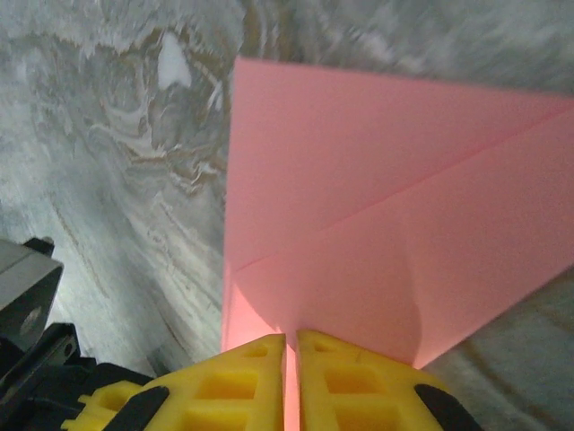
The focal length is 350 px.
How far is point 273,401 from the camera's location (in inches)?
2.34

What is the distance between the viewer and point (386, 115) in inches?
2.64

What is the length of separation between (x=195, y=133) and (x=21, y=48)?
0.235m

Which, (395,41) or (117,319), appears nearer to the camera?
(395,41)

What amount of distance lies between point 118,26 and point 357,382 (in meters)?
0.152

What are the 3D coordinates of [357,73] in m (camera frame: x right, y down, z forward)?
(0.014, -0.028, 0.070)

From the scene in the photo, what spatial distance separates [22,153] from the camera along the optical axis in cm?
32.7

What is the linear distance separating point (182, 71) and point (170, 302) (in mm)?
96

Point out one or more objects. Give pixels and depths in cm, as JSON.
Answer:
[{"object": "paper", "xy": [386, 180], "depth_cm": 7.0}]

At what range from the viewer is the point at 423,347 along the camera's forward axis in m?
0.071

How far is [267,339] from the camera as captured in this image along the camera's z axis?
0.084m

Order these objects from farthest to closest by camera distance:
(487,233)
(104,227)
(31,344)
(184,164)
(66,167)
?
1. (66,167)
2. (104,227)
3. (31,344)
4. (184,164)
5. (487,233)

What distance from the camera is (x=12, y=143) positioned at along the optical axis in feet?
1.166

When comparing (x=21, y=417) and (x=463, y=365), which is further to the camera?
(x=21, y=417)

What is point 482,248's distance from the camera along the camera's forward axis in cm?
6.0

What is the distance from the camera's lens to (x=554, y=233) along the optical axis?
0.052 m

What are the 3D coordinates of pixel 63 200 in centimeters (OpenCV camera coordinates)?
(-16.5, -1.1, 25.4)
